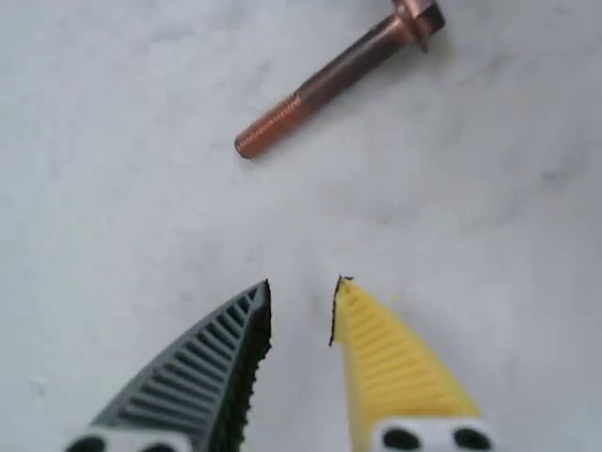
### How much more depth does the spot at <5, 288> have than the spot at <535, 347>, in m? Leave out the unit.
0.051

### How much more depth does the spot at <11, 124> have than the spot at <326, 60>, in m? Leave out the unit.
0.035

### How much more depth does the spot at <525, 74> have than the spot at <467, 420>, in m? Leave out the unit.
0.053

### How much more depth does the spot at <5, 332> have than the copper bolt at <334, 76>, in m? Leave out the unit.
0.073

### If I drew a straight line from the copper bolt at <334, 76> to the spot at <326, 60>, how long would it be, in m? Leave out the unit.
0.011

